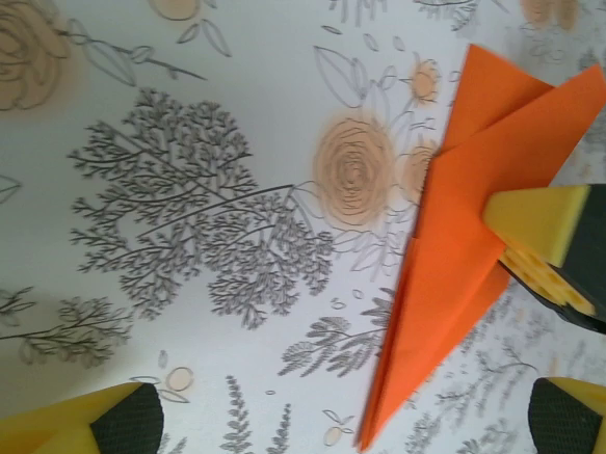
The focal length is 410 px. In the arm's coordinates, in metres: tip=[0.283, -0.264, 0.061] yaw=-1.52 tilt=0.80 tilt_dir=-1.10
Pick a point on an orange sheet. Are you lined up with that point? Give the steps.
Orange sheet: at (516, 127)
Spot straight below the gripper: (241, 343)
Error right in the image ~ 0.140 m
Error up in the image ~ 0.075 m
Image right, in the arm's axes = (cos(yaw), sin(yaw)) = (cos(-1.52), sin(-1.52)) = (0.051, -0.999)
Image up, in the arm's axes = (-sin(yaw), cos(yaw)) = (0.999, 0.051)
Move = error right * image right + error up * image up = 0.140 * (0.051, -0.999) + 0.075 * (0.999, 0.051) = (0.082, -0.136) m
New position = tip + move = (0.283, -0.264) + (0.082, -0.136) = (0.365, -0.400) m
Distance to move = sqrt(0.082**2 + (-0.136)**2) = 0.159 m
Lined up (within 0.02 m)? 0.159 >= 0.02, so no
